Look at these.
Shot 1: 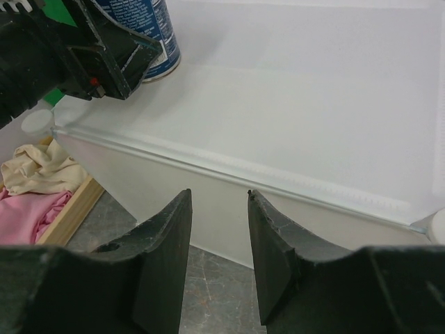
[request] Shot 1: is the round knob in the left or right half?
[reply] left
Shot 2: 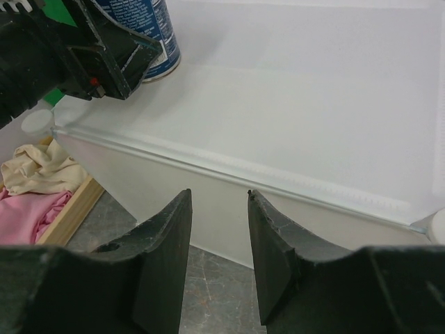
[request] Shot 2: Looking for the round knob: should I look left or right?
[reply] left
